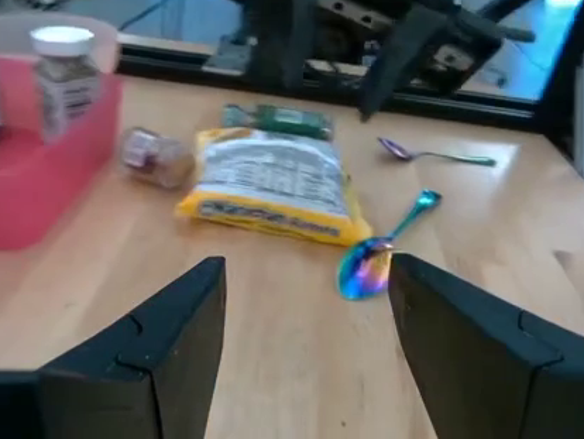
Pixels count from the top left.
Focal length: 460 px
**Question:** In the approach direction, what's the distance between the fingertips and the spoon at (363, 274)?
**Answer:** 17.5 centimeters.

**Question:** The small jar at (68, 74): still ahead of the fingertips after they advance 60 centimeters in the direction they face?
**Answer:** No.

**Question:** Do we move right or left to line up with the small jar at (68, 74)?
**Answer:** Left.

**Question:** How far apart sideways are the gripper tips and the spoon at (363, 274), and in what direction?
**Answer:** Right: 5.8 centimeters.

